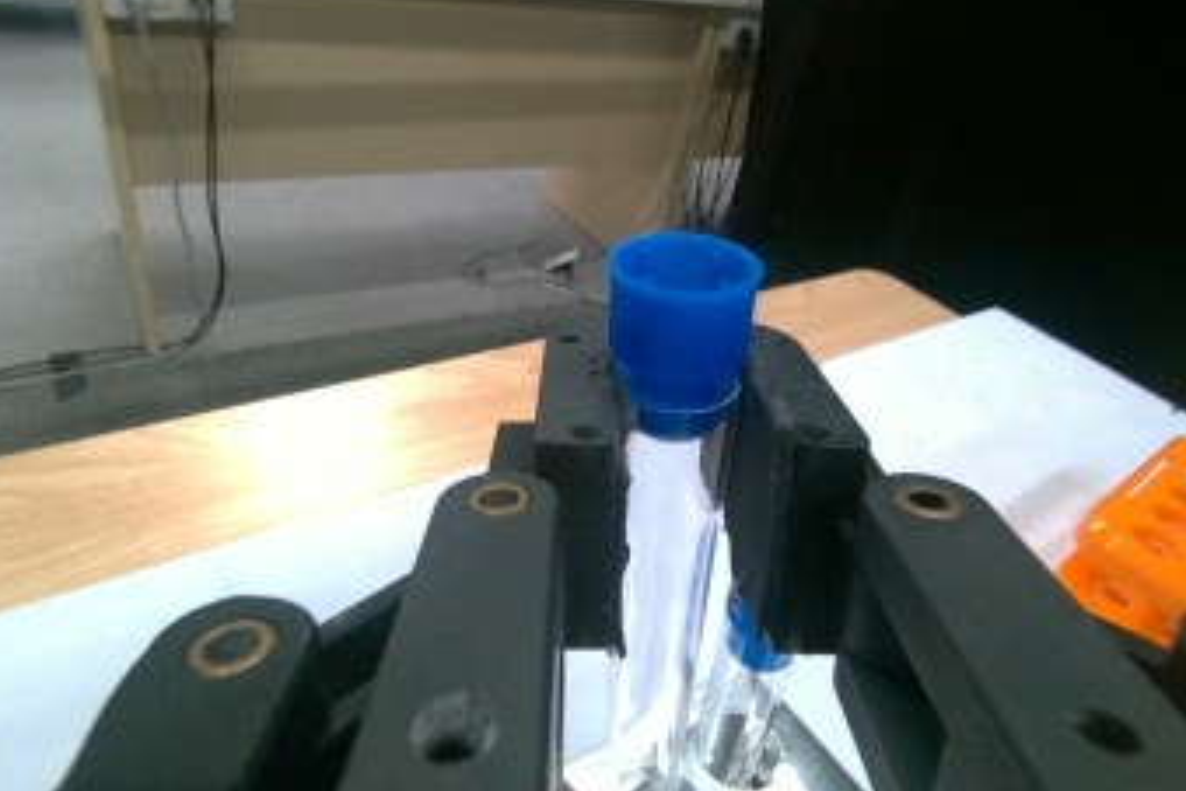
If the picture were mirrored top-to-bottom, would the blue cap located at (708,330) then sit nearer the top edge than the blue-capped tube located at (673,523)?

No.

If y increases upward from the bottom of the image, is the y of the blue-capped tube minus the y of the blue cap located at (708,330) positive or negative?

Negative.

